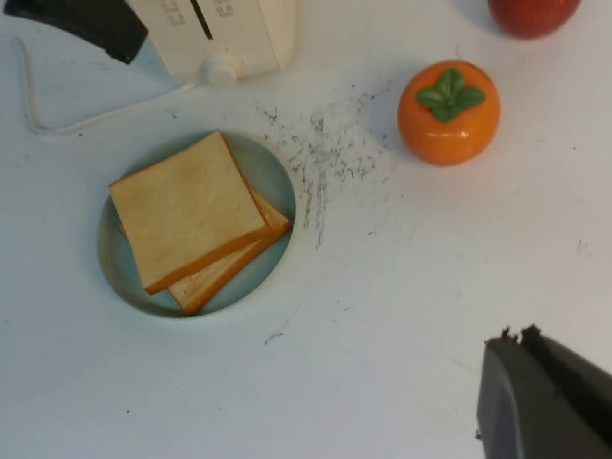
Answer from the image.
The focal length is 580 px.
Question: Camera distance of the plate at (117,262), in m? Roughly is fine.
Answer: Maybe 0.52 meters.

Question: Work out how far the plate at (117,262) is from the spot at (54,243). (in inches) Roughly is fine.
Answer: 3 inches or so.

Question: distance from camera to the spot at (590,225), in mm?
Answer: Depth: 460 millimeters.

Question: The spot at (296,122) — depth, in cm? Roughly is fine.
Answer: It's 56 centimeters away.

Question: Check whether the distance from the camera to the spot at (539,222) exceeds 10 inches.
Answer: yes

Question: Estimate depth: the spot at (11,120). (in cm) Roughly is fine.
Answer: Approximately 63 centimeters.

